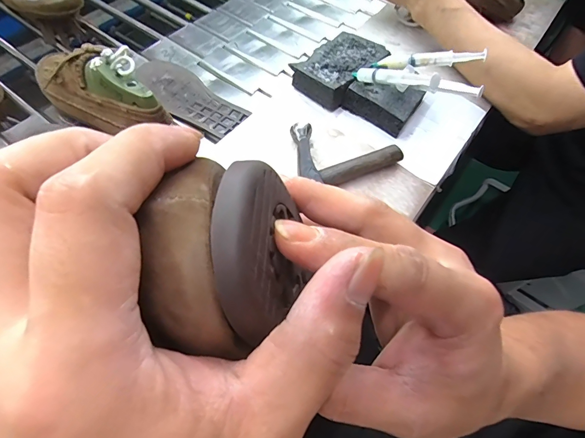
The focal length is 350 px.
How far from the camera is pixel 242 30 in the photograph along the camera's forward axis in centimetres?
67.8

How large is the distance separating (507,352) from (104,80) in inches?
20.21

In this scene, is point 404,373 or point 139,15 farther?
point 139,15

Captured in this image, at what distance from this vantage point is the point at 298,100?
19.89 inches

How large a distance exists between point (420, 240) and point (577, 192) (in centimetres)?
64.9

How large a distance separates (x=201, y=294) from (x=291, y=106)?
1.471 feet

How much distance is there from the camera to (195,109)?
550 mm

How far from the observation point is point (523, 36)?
2.023 ft

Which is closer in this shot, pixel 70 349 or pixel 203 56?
pixel 70 349

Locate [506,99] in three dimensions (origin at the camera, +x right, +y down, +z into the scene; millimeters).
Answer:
(288, -161, 479)

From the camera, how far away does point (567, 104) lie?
43.9cm

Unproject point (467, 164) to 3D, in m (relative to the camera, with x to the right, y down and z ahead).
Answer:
(0.619, -0.192, 1.256)

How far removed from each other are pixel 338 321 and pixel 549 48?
5.395 ft

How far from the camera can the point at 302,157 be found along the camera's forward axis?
41.6 centimetres

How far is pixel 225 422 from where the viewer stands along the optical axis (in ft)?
0.307

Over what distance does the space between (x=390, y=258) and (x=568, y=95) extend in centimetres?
46.5

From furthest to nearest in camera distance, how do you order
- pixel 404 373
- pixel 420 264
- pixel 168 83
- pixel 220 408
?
pixel 168 83 > pixel 404 373 > pixel 420 264 > pixel 220 408

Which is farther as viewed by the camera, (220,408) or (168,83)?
(168,83)

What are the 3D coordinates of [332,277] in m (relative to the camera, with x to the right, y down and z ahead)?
(0.011, 0.016, 0.096)

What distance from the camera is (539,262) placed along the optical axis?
2.275 feet

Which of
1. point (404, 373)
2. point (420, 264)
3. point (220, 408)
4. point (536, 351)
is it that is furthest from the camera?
point (536, 351)

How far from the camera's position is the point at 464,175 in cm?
130.2

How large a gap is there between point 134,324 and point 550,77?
542 millimetres
